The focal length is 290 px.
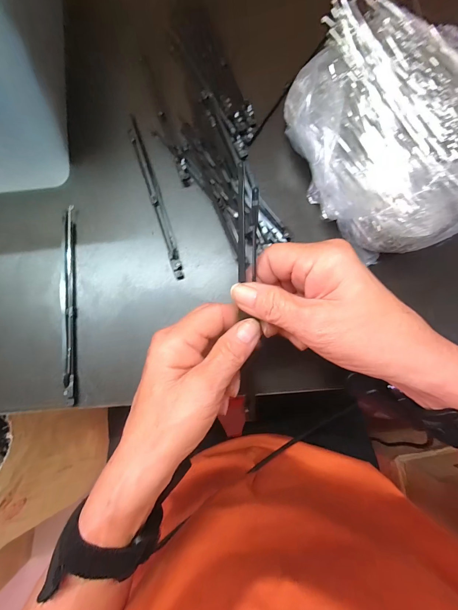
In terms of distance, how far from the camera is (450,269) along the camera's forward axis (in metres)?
0.334

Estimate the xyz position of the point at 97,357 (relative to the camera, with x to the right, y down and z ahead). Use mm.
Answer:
(-125, 50, 278)

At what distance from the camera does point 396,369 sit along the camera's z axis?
16.0 cm

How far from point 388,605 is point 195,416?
0.540 ft

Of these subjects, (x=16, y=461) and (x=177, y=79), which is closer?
(x=177, y=79)

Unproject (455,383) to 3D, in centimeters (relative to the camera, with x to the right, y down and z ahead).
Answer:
(12.2, 4.2, 15.8)

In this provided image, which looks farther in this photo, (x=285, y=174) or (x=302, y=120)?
(x=285, y=174)

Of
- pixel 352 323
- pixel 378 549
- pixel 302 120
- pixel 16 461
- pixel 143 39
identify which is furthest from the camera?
pixel 16 461

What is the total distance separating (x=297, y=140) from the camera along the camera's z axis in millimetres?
287

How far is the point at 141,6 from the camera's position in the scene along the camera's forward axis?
34.1cm

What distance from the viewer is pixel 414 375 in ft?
0.523

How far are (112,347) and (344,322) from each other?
0.703 ft

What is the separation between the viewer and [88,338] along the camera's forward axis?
0.918 ft

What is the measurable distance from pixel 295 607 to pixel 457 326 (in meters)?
0.317

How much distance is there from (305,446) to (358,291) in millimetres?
287

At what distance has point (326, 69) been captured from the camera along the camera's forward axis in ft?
0.904

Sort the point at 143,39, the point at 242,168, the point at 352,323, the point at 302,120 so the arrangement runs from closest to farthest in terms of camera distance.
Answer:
the point at 352,323 → the point at 302,120 → the point at 242,168 → the point at 143,39

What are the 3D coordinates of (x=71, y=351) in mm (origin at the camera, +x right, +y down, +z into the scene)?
(-149, 44, 277)

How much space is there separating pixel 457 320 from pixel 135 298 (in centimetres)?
35.8

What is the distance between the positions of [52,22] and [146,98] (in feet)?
0.446

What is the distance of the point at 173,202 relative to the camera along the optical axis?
30.1 centimetres

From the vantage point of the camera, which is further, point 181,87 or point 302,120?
point 181,87

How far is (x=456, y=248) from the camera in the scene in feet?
1.068
